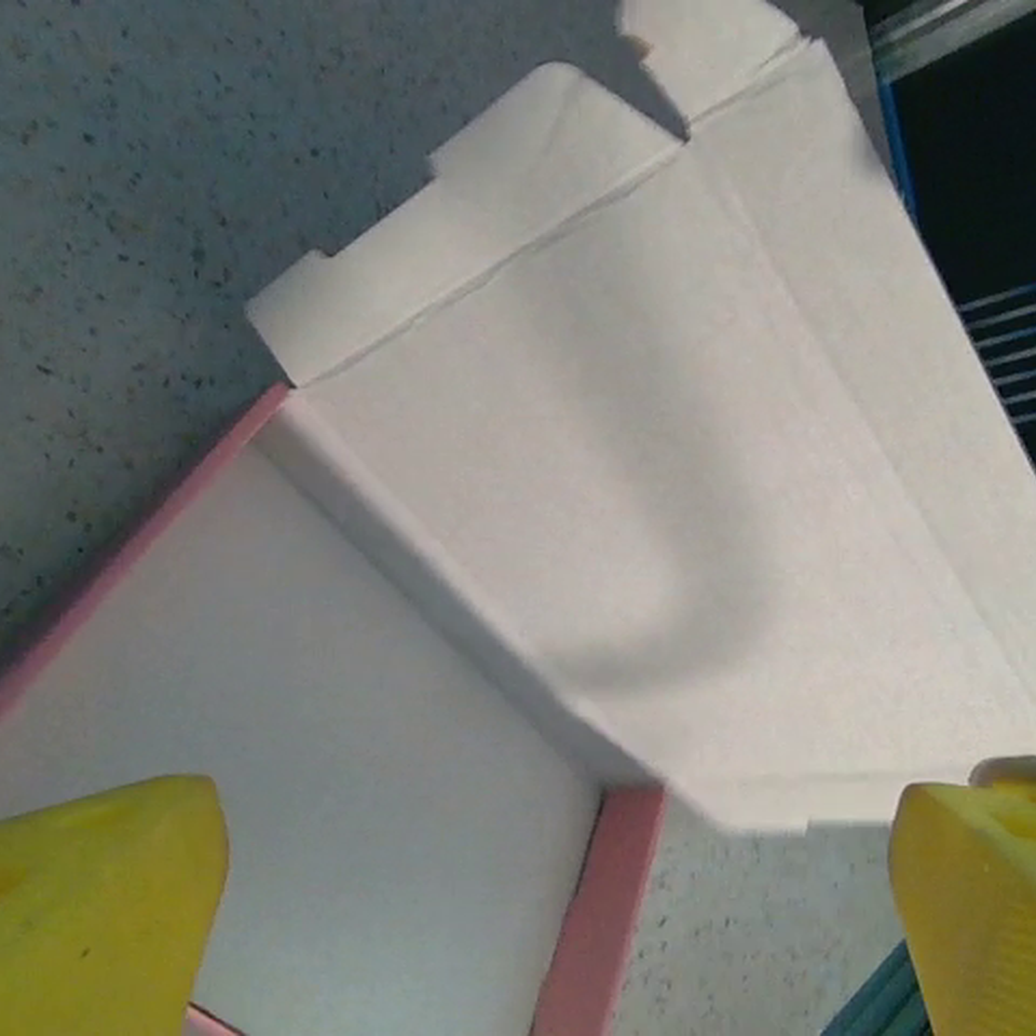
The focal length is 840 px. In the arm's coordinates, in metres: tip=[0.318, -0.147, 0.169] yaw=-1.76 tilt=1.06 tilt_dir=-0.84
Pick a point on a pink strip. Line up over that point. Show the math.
Pink strip: pixel (579, 991)
Going straight down, the gripper lands at: (70, 788)
Error right in the picture ~ 0.163 m
Error up in the picture ~ -0.066 m
Picture right, in the arm's axes = (cos(yaw), sin(yaw)) = (cos(-1.76), sin(-1.76)) = (-0.188, -0.982)
Picture up, in the arm's axes = (-sin(yaw), cos(yaw)) = (0.982, -0.188)
Move = error right * picture right + error up * picture up = 0.163 * (-0.188, -0.982) + (-0.066) * (0.982, -0.188) = (-0.095, -0.148) m
Target = tip + move = (0.318, -0.147) + (-0.095, -0.148) = (0.223, -0.295) m
Distance to move = sqrt((-0.095)**2 + (-0.148)**2) = 0.176 m
Already lined up (within 0.02 m)? 0.176 >= 0.02, so no
